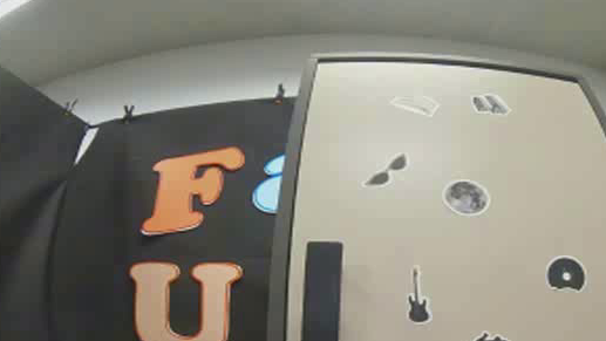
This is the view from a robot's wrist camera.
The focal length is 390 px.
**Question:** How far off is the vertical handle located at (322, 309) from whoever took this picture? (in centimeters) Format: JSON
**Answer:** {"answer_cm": 30.6}

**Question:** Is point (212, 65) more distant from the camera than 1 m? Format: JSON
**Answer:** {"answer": true}

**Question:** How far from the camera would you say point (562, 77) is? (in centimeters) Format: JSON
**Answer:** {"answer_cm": 42.8}

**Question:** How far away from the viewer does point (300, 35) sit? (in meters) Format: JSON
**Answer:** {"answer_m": 2.139}

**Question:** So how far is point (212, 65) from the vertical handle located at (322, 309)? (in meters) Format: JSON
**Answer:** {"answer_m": 2.032}

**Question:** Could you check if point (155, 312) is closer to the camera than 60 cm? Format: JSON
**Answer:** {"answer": false}

